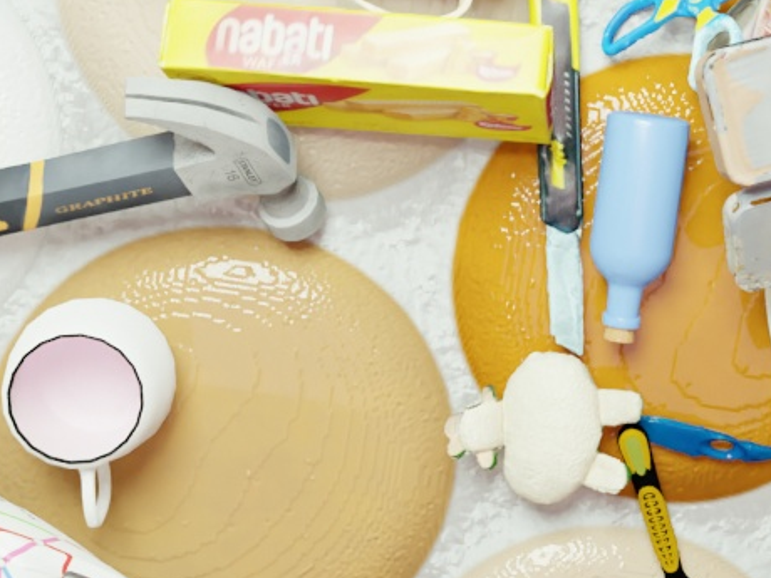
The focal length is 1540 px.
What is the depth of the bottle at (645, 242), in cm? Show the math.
Edge pixels: (648, 114), (619, 342)
Actual size: about 13.1 cm
Apparent size = sqrt((648 - 619)^2 + (342 - 114)^2) = 230 px
Depth = focal length * actual size / apparent size = 1540 * 13.1 / 230 = 87.7 cm
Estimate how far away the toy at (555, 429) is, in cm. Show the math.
Edge pixels: (447, 420), (638, 420)
Actual size: about 11.0 cm
Apparent size = 638 - 447 = 191 px
Depth = focal length * actual size / apparent size = 1540 * 11.0 / 191 = 88.7 cm
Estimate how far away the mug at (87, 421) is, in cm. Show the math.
Edge pixels: (81, 298), (97, 527)
Actual size: about 12.6 cm
Apparent size = sqrt((97 - 81)^2 + (527 - 298)^2) = 230 px
Depth = focal length * actual size / apparent size = 1540 * 12.6 / 230 = 84.4 cm
